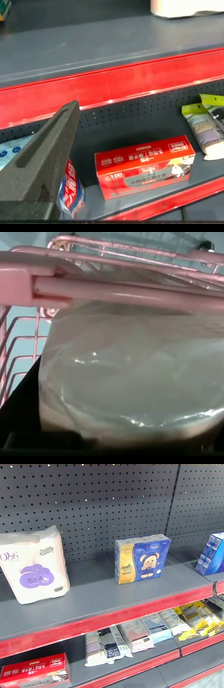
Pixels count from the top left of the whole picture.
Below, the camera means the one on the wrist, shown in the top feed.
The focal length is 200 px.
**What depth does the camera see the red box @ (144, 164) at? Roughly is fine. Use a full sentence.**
The distance between the lens and the red box @ (144, 164) is 19 in.

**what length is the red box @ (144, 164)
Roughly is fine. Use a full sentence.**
Physically, the red box @ (144, 164) is about 9 in in length.

